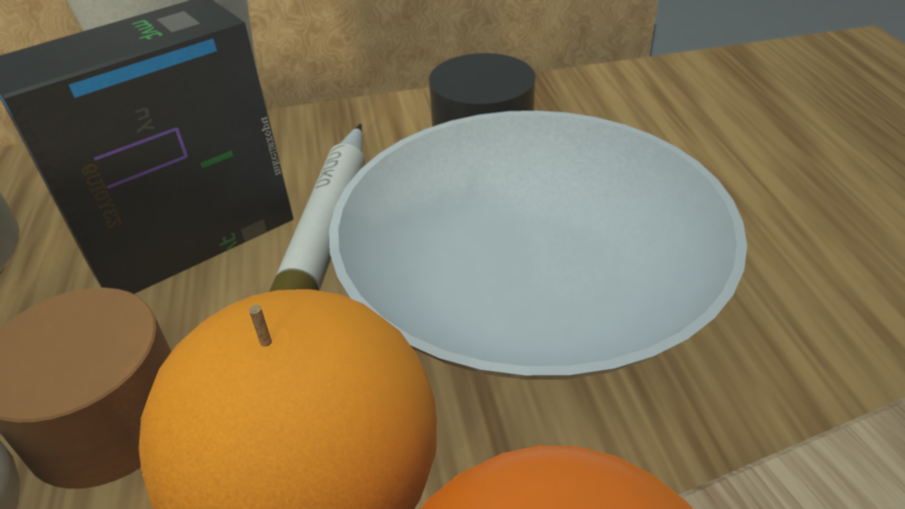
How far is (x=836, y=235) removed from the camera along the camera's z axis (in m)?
0.262

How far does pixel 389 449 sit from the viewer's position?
0.147 meters

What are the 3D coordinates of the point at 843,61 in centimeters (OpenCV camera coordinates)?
(20.1, -10.0, 36.2)

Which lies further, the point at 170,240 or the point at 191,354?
the point at 170,240

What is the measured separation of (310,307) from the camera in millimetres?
159

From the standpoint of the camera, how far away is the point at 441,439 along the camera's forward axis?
0.204 meters

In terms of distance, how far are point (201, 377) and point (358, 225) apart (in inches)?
4.17

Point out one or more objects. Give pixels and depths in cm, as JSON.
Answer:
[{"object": "marker", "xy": [316, 218], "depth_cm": 25.8}, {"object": "bowl", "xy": [538, 244], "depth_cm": 26.0}]

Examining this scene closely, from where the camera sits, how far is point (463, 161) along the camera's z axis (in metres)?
0.279

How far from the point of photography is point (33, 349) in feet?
0.632

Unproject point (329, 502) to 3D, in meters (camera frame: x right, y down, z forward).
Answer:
(-0.024, 0.049, 0.140)

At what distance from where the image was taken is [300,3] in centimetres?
60.1

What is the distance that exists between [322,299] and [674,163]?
149 mm

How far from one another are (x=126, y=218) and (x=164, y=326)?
0.039 m

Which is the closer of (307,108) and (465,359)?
(465,359)

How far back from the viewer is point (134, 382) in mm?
187

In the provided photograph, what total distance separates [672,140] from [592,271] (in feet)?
0.330

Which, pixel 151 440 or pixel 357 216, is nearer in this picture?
pixel 151 440
